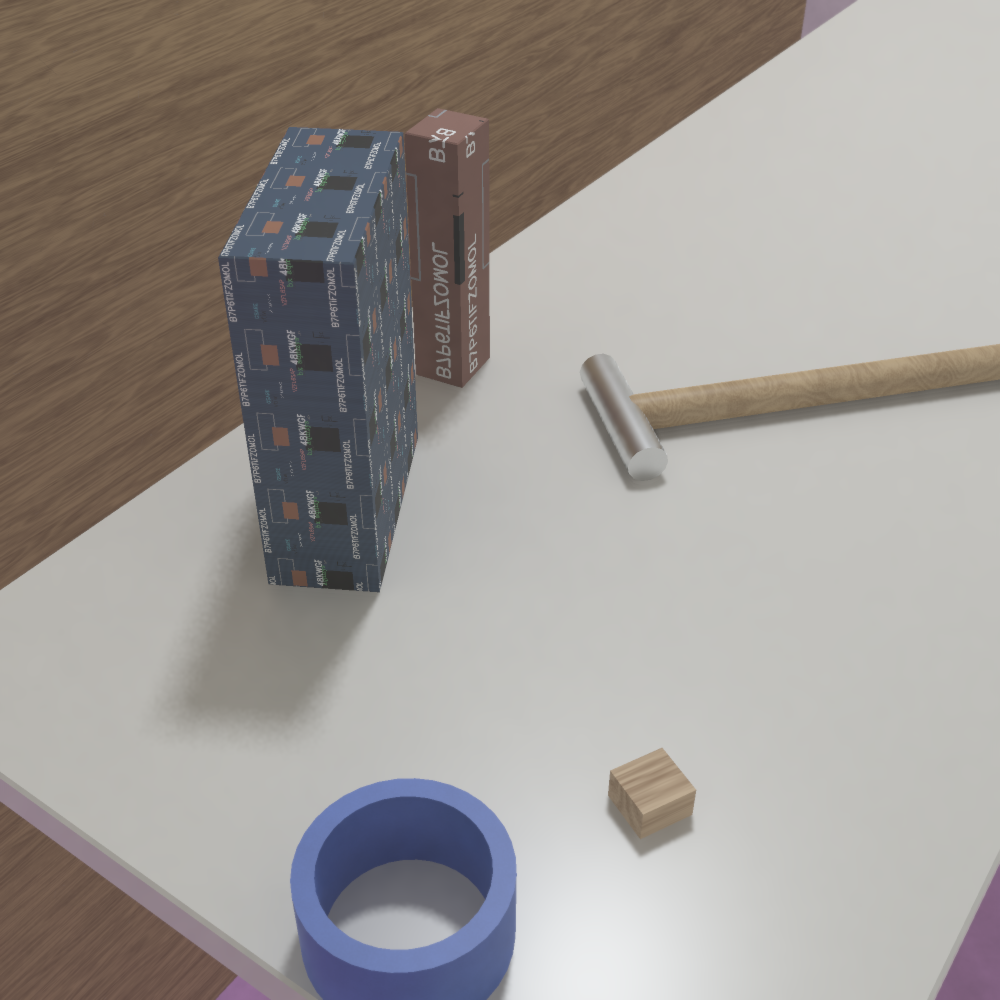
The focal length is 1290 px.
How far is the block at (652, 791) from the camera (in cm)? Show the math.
Actual span ~ 3.6 cm
Edges: (617, 808), (685, 776)
Span in pixels = sqrt((685 - 617)**2 + (808 - 776)**2) = 75 px
Distance from the camera = focal length * actual span / span in pixels = 1290 * 3.6 / 75 = 61.9 cm
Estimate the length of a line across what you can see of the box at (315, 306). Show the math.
Actual span ~ 26.0 cm
Edges: (307, 128), (329, 588)
Span in pixels = sqrt((329 - 307)**2 + (588 - 128)**2) = 461 px
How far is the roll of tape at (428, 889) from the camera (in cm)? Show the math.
Actual span ~ 9.4 cm
Edges: (291, 889), (516, 889)
Span in pixels = 516 - 291 = 225 px
Distance from the camera = focal length * actual span / span in pixels = 1290 * 9.4 / 225 = 53.9 cm
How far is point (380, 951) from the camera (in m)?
0.521
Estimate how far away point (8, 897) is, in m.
1.177
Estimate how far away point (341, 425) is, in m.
0.674
